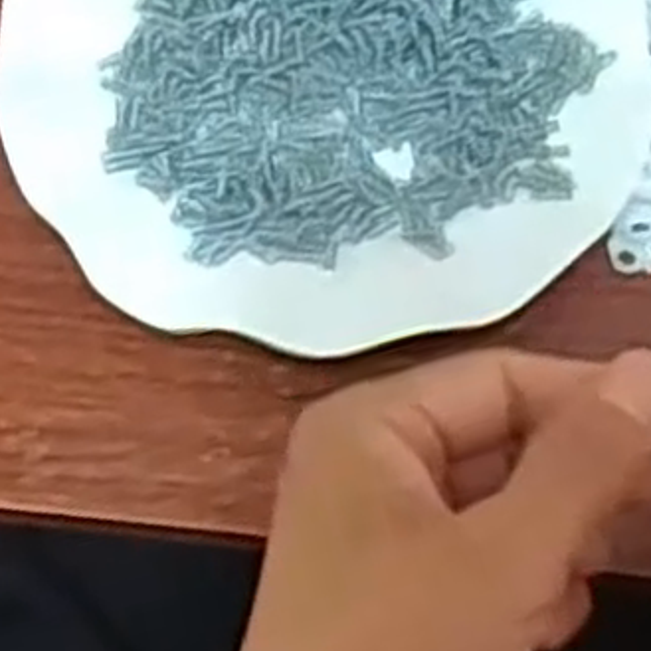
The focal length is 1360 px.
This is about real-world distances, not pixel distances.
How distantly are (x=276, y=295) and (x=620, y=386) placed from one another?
0.108 m

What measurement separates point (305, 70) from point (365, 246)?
61 mm

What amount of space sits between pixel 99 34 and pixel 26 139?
0.047 m

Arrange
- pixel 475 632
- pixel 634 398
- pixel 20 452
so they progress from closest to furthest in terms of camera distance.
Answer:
pixel 475 632, pixel 634 398, pixel 20 452

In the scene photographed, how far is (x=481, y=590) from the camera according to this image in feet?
0.835

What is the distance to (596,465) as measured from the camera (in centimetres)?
27.4

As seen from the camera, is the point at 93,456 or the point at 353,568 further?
the point at 93,456

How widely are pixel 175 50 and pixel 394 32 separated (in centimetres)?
6.6

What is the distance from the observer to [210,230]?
14.77 inches

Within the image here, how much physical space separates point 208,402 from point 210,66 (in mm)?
103

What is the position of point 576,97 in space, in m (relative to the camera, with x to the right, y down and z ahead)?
(0.072, -0.066, 0.394)

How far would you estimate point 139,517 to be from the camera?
0.359 meters

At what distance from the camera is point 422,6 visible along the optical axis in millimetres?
409

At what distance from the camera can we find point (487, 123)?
39.5 centimetres

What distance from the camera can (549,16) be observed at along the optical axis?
40.6cm

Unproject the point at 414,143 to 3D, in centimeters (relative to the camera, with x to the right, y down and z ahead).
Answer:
(2.6, -5.3, 39.6)

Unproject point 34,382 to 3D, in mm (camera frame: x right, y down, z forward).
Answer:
(-79, 16, 369)

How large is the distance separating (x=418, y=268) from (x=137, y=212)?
0.079 m

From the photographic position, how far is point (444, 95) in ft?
1.312

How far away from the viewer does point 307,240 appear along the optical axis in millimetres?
378

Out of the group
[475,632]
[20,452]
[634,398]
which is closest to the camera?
[475,632]

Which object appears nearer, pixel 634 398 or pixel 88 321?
pixel 634 398

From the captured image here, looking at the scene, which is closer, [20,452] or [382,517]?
[382,517]
